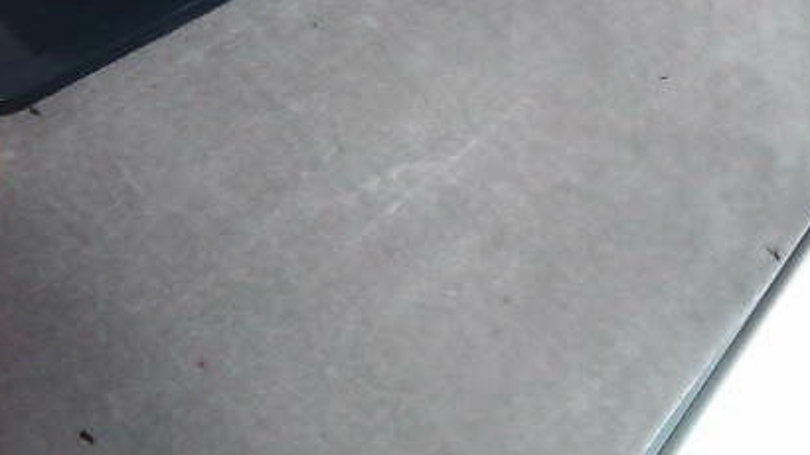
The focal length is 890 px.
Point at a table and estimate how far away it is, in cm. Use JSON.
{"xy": [451, 252], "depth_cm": 37.1}
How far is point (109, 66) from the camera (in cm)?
34.0
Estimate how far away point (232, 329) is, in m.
0.322
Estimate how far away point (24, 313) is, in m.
0.296
